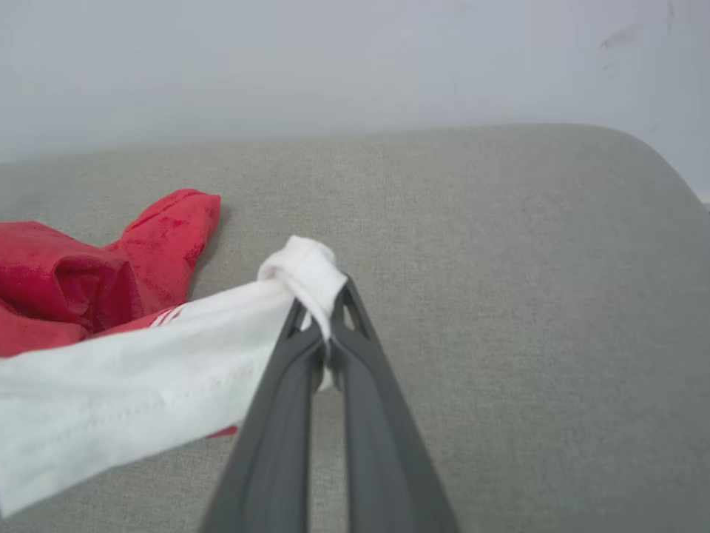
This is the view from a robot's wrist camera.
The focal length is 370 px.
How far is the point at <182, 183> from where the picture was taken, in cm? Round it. about 38 centimetres
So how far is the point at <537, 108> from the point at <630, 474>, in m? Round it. about 0.51 metres
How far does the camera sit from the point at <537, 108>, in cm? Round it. about 56 centimetres
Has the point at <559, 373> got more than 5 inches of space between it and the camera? yes
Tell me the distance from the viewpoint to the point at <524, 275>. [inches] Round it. about 11 inches
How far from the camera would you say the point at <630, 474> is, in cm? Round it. about 21 centimetres
